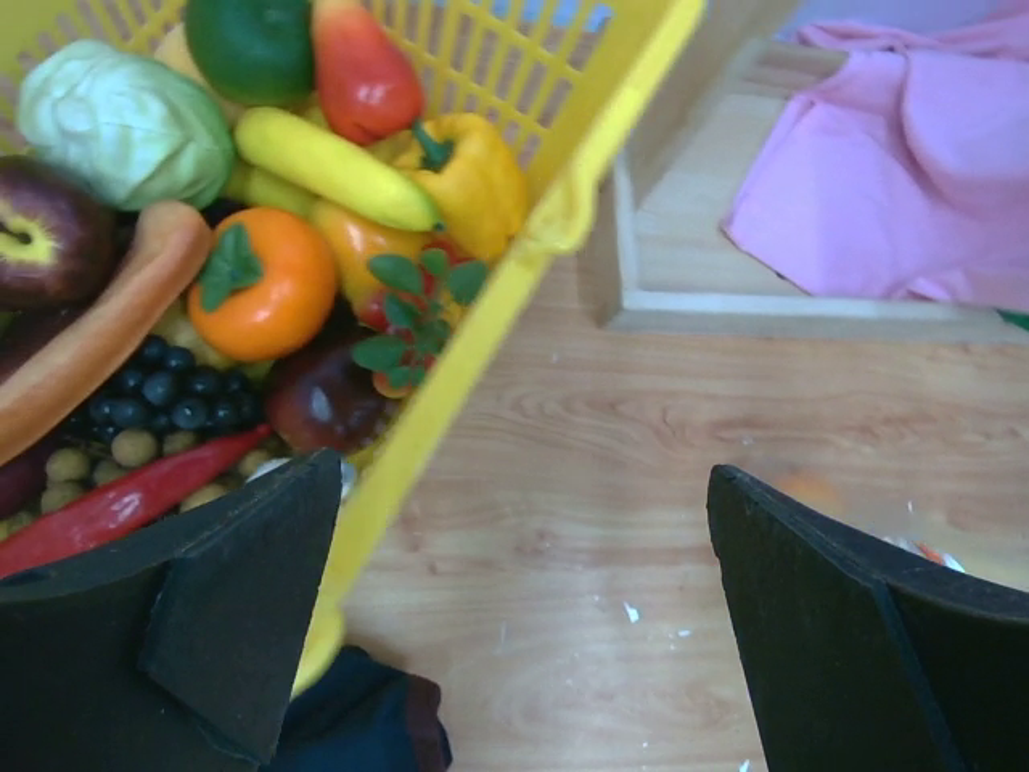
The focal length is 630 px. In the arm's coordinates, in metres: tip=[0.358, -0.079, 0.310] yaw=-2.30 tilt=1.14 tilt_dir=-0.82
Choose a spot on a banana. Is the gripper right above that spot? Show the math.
Banana: at (277, 140)
Where the gripper would land: (438, 525)
Offset right in the picture ≈ -0.112 m
Offset up in the picture ≈ 0.202 m
Picture right, in the arm's axes = (cos(yaw), sin(yaw)) = (cos(-2.30), sin(-2.30)) = (-0.666, -0.746)
Picture up, in the arm's axes = (-sin(yaw), cos(yaw)) = (0.746, -0.666)
Move = offset right × picture right + offset up × picture up = -0.112 × (-0.666, -0.746) + 0.202 × (0.746, -0.666) = (0.225, -0.051) m
Target = tip + move = (0.358, -0.079) + (0.225, -0.051) = (0.583, -0.130) m
Length of the move = √(0.225² + (-0.051)²) = 0.231 m
Lined up (within 0.02 m)? 0.231 ≥ 0.02, so no
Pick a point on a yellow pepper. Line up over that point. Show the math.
Yellow pepper: at (459, 156)
Where the gripper would land: (438, 525)
Offset right in the picture ≈ -0.010 m, after correcting for the viewing angle (in raw pixels, the point is right of the landing spot)
Offset up in the picture ≈ 0.203 m
Picture right, in the arm's axes = (cos(yaw), sin(yaw)) = (cos(-2.30), sin(-2.30)) = (-0.666, -0.746)
Picture up, in the arm's axes = (-sin(yaw), cos(yaw)) = (0.746, -0.666)
Move = offset right × picture right + offset up × picture up = -0.010 × (-0.666, -0.746) + 0.203 × (0.746, -0.666) = (0.158, -0.128) m
Target = tip + move = (0.358, -0.079) + (0.158, -0.128) = (0.516, -0.207) m
Length of the move = √(0.158² + (-0.128)²) = 0.203 m
Lined up before the move (within 0.02 m)? 0.203 ≥ 0.02, so no
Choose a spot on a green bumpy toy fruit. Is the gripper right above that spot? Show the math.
Green bumpy toy fruit: at (251, 49)
Where the gripper would land: (438, 525)
Offset right in the picture ≈ -0.127 m
Offset up in the picture ≈ 0.243 m
Picture right, in the arm's axes = (cos(yaw), sin(yaw)) = (cos(-2.30), sin(-2.30)) = (-0.666, -0.746)
Picture up, in the arm's axes = (-sin(yaw), cos(yaw)) = (0.746, -0.666)
Move = offset right × picture right + offset up × picture up = -0.127 × (-0.666, -0.746) + 0.243 × (0.746, -0.666) = (0.266, -0.067) m
Target = tip + move = (0.358, -0.079) + (0.266, -0.067) = (0.624, -0.146) m
Length of the move = √(0.266² + (-0.067)²) = 0.274 m
Lined up (within 0.02 m)? 0.274 ≥ 0.02, so no
